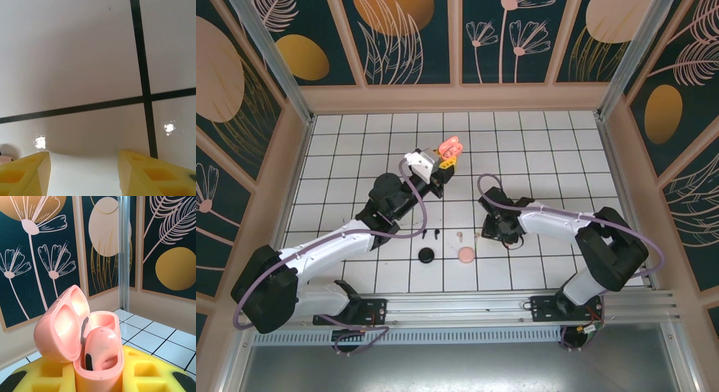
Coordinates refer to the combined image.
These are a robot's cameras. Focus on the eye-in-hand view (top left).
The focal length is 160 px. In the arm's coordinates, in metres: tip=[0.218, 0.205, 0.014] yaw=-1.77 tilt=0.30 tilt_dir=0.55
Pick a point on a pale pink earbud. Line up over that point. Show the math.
Pale pink earbud: at (2, 160)
Where the gripper would land: (85, 153)
Offset right in the image ≈ -0.052 m
Offset up in the image ≈ -0.004 m
Image right, in the arm's axes = (cos(yaw), sin(yaw)) = (cos(-1.77), sin(-1.77)) = (-0.198, -0.980)
Image up, in the arm's axes = (-sin(yaw), cos(yaw)) = (0.980, -0.198)
Move = offset right × image right + offset up × image up = -0.052 × (-0.198, -0.980) + (-0.004) × (0.980, -0.198) = (0.006, 0.052) m
New position = tip + move = (0.218, 0.205) + (0.006, 0.052) = (0.224, 0.257) m
Length of the move = √(0.006² + 0.052²) = 0.052 m
Lined up before the move (within 0.02 m)? 0.052 ≥ 0.02, so no
